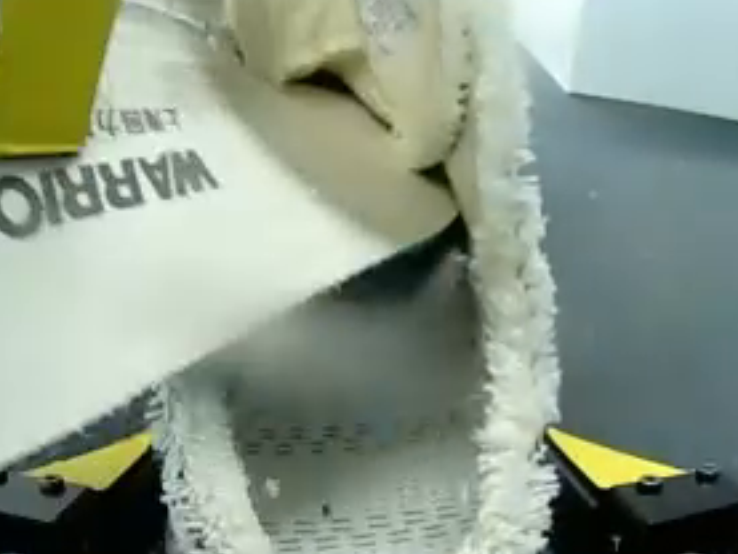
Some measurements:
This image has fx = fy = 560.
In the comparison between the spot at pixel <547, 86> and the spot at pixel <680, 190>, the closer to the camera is the spot at pixel <680, 190>.
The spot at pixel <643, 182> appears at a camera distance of 258 mm.
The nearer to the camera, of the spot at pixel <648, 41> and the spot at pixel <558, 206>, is the spot at pixel <558, 206>.
